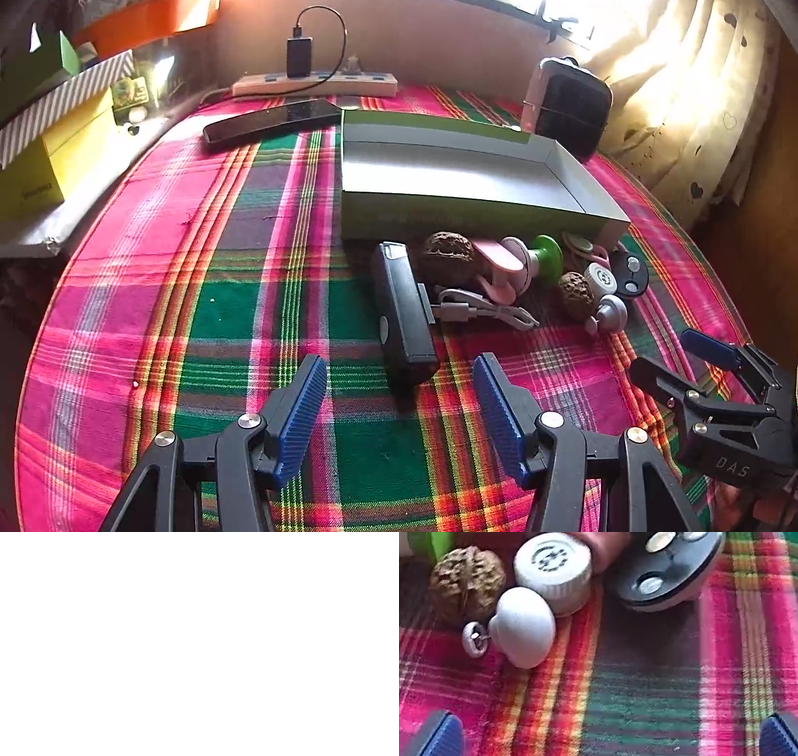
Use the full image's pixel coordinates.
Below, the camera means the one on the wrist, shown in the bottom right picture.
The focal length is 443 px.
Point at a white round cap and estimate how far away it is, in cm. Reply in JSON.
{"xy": [552, 572], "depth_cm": 15.1}
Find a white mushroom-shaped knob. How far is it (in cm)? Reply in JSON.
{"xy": [526, 625], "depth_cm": 13.2}
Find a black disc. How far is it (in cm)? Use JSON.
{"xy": [669, 564], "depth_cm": 14.9}
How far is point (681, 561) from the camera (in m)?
0.148
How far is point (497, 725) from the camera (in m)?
0.132
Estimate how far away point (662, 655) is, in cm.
14.8
